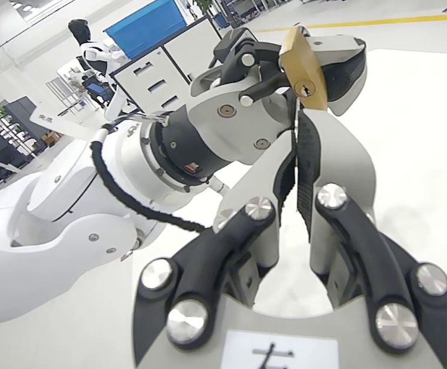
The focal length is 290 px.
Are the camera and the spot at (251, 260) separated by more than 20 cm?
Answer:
No.
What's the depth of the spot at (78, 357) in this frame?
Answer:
177.2 cm.
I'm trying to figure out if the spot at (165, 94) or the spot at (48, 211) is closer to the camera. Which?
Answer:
The spot at (48, 211).
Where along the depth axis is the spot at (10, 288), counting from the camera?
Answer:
24.4 cm.
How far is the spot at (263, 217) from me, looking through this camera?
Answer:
9.3 cm.
